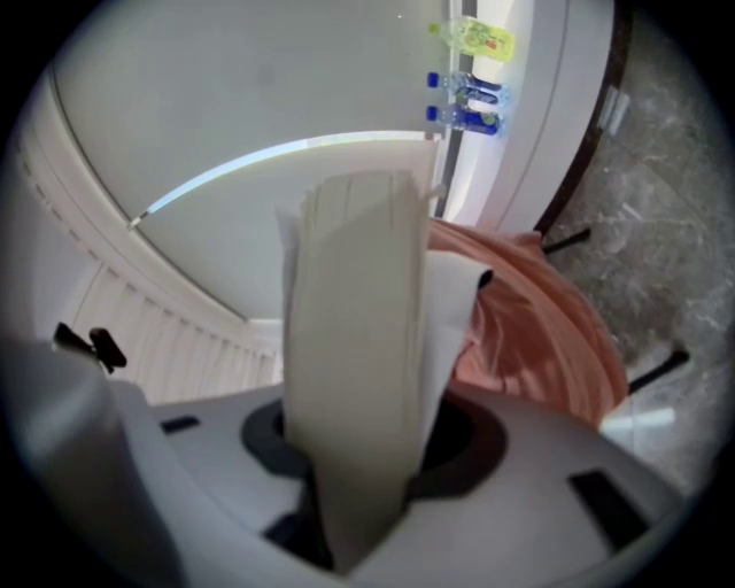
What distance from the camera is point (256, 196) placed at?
650 mm

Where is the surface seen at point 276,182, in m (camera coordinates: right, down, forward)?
(-0.397, -0.442, 0.603)

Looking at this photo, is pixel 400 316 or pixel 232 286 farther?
pixel 232 286

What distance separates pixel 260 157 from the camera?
1.653ft

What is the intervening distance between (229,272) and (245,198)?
0.79 metres

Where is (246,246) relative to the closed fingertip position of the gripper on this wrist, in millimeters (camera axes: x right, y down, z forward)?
(-759, -309, 806)

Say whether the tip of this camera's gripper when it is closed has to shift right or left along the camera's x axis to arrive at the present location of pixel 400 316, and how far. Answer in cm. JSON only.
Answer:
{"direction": "right", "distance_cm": 1.8}

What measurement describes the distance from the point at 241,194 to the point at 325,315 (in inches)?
36.04

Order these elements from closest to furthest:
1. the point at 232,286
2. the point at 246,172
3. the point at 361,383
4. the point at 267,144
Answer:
the point at 361,383
the point at 267,144
the point at 246,172
the point at 232,286

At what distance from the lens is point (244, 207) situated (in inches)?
27.00

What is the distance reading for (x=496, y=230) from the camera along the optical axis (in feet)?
1.81

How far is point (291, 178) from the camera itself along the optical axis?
599 mm

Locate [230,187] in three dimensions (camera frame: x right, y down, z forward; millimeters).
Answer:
(-636, -453, 587)

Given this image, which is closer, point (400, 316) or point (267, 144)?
point (400, 316)

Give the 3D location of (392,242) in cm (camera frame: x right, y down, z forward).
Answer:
(0.8, -1.8, 6.9)

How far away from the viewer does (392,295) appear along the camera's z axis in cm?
6.6

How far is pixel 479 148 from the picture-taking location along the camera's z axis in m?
0.42

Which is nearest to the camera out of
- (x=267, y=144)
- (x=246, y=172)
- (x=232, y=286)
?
(x=267, y=144)

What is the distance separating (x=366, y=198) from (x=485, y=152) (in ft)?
1.99

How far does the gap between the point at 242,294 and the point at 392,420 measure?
1.85m

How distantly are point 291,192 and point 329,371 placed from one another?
80.9cm

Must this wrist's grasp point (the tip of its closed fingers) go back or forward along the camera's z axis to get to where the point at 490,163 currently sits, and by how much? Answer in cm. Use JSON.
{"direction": "forward", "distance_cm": 27.5}

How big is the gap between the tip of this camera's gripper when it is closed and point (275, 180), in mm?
802

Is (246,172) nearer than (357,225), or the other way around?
(357,225)

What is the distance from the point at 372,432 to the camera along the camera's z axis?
0.06 m

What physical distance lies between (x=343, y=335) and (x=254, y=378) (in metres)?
3.38

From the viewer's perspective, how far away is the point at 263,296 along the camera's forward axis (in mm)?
1466
